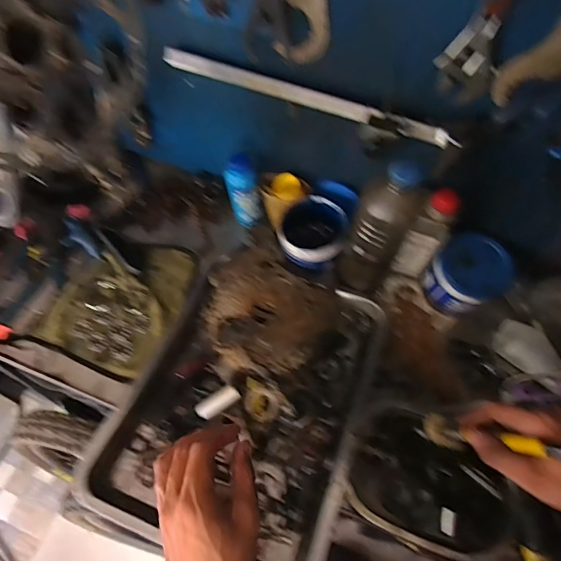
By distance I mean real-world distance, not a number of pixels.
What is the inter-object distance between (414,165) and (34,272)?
2.032 feet

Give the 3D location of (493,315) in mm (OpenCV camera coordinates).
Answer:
(351, 58, 673)

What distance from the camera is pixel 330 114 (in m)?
0.52

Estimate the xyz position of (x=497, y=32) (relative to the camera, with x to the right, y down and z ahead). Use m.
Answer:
(0.208, -0.238, 0.393)

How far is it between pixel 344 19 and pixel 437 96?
132 millimetres

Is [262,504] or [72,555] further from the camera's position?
[72,555]

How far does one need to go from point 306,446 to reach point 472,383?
0.878 feet

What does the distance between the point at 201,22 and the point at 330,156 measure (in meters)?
0.23

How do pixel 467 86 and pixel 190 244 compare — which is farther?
pixel 190 244

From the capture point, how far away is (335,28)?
0.46 metres

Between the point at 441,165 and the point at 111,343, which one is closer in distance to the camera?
the point at 441,165

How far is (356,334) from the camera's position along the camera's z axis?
0.62 meters

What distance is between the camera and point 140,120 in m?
0.68

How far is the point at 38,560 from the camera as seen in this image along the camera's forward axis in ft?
3.90

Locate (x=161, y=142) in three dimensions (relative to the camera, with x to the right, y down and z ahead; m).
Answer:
(-0.213, -0.246, 0.730)

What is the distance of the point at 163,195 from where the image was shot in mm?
753

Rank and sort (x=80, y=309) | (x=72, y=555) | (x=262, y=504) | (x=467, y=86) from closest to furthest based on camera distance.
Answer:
1. (x=467, y=86)
2. (x=262, y=504)
3. (x=80, y=309)
4. (x=72, y=555)

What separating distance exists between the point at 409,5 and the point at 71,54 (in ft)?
1.05

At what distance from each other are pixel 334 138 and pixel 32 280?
0.54 metres

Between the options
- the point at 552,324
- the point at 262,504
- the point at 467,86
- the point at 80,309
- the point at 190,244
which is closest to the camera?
the point at 467,86

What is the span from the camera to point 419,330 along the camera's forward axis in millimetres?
646

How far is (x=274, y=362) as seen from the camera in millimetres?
580

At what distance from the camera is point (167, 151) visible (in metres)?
0.74
